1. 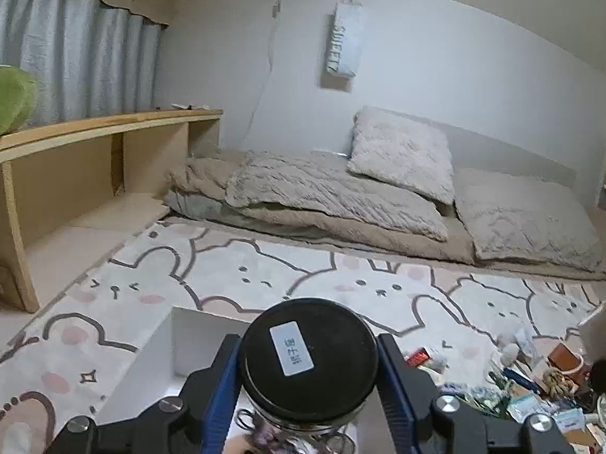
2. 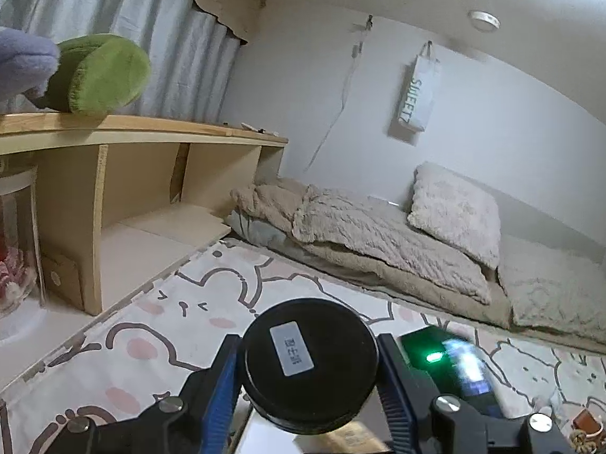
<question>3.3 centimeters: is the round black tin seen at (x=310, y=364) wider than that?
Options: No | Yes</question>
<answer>Yes</answer>
